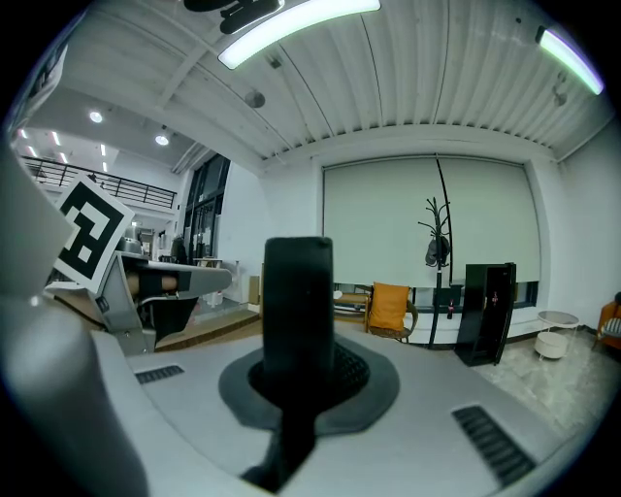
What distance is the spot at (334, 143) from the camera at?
1.934m
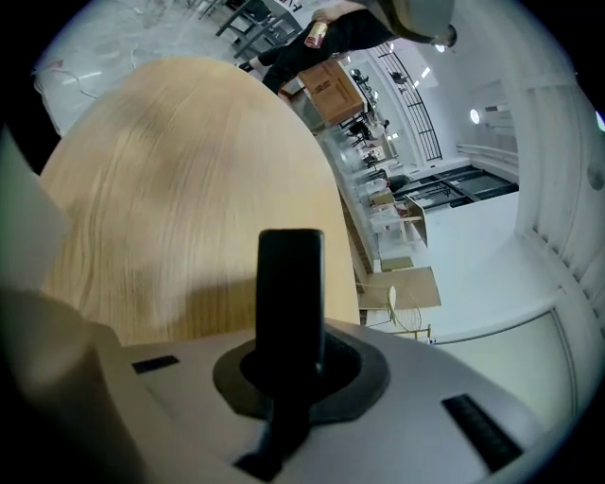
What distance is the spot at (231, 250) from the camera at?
0.139m
